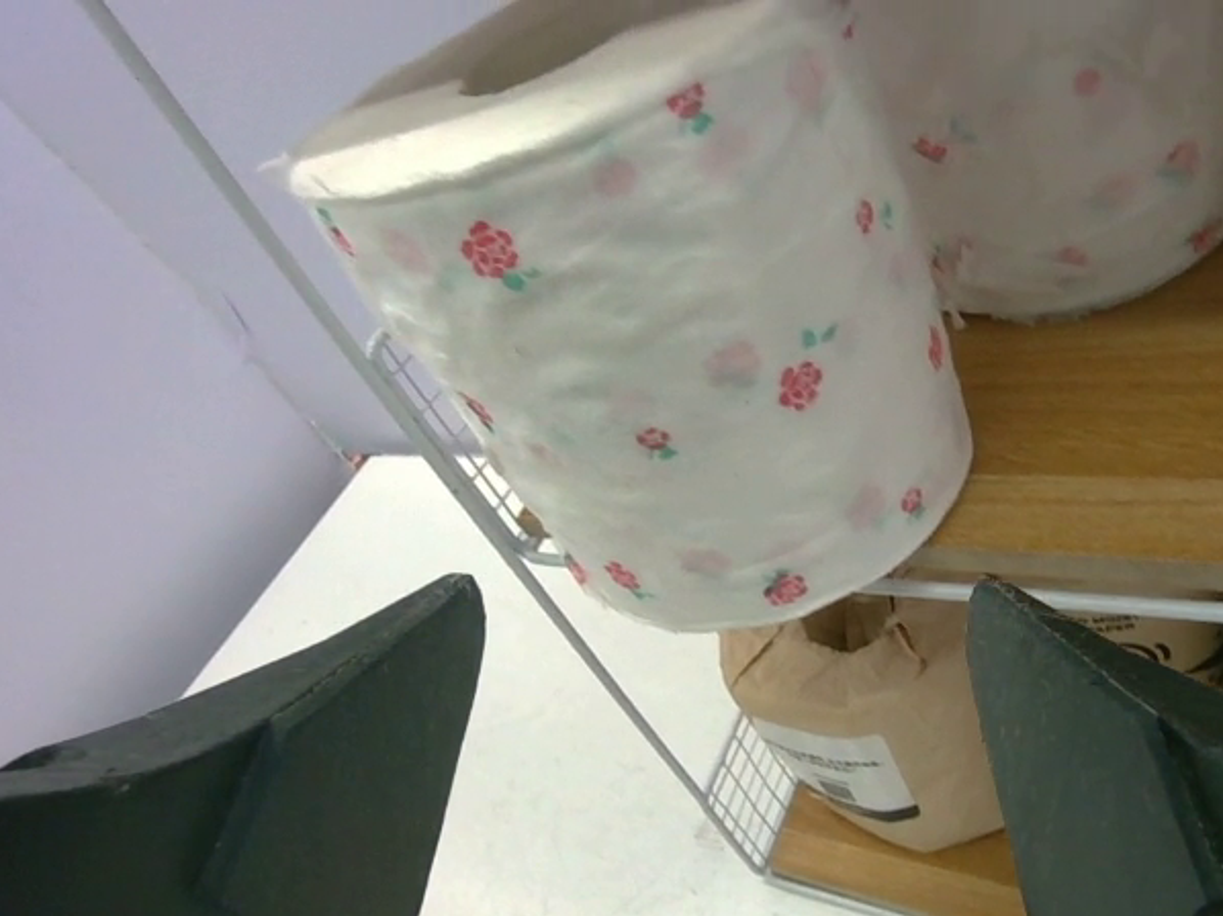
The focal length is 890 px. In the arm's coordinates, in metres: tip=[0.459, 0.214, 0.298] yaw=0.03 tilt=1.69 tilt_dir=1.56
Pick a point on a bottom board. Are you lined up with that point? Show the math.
Bottom board: at (949, 888)
Spot straight below the gripper: (807, 738)
Error right in the image ≈ -0.006 m (measured parallel to the ground, though from here the point appears right of the landing spot)
Error up in the image ≈ 0.063 m (measured parallel to the ground, though from here the point appears below the landing spot)
Image right, in the arm's axes = (cos(yaw), sin(yaw)) = (cos(0.03), sin(0.03)) = (1.000, 0.030)
Image up, in the arm's axes = (-sin(yaw), cos(yaw)) = (-0.030, 1.000)
Move = error right × image right + error up × image up = -0.006 × (1.000, 0.030) + 0.063 × (-0.030, 1.000) = (-0.008, 0.063) m
Target = tip + move = (0.459, 0.214) + (-0.008, 0.063) = (0.451, 0.277) m
Length of the move = √((-0.008)² + 0.063²) = 0.064 m
Lined up (within 0.02 m)? 0.064 ≥ 0.02, so no
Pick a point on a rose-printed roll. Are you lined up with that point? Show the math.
Rose-printed roll: at (624, 236)
Spot straight below the gripper: (807, 738)
Error right in the image ≈ 0.005 m (measured parallel to the ground, though from here the point appears left of the landing spot)
Error up in the image ≈ 0.026 m
Image right, in the arm's axes = (cos(yaw), sin(yaw)) = (cos(0.03), sin(0.03)) = (1.000, 0.030)
Image up, in the arm's axes = (-sin(yaw), cos(yaw)) = (-0.030, 1.000)
Move = error right × image right + error up × image up = 0.005 × (1.000, 0.030) + 0.026 × (-0.030, 1.000) = (0.004, 0.026) m
Target = tip + move = (0.459, 0.214) + (0.004, 0.026) = (0.463, 0.240) m
Length of the move = √(0.004² + 0.026²) = 0.026 m
Lined up (within 0.02 m)? 0.026 ≥ 0.02, so no
